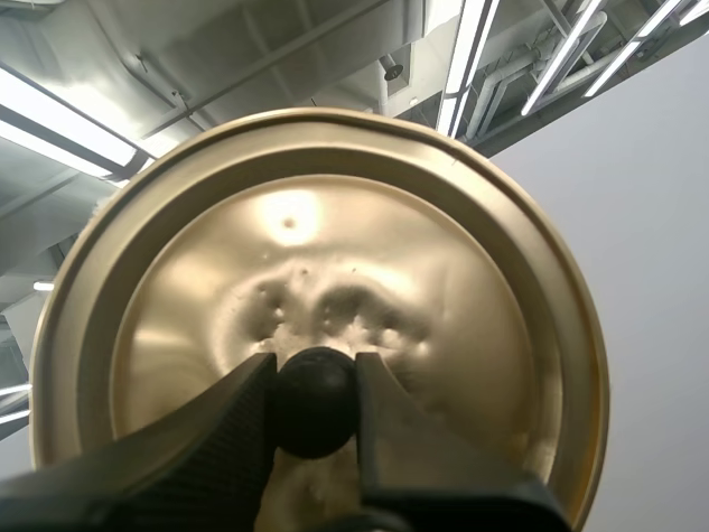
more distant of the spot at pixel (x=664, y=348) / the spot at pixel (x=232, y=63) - the spot at pixel (x=232, y=63)
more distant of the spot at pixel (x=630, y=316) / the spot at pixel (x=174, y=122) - the spot at pixel (x=174, y=122)
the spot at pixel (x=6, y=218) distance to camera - 2.48 metres
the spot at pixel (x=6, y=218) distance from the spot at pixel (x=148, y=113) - 1.13 metres
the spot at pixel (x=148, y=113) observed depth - 2.12 metres
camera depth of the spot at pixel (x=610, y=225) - 0.54 metres
